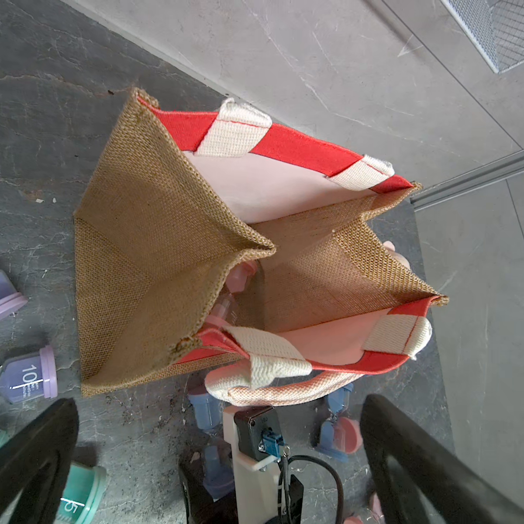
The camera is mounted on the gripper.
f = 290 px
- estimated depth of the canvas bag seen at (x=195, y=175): 15.6 cm
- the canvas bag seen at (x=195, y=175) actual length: 31.3 cm
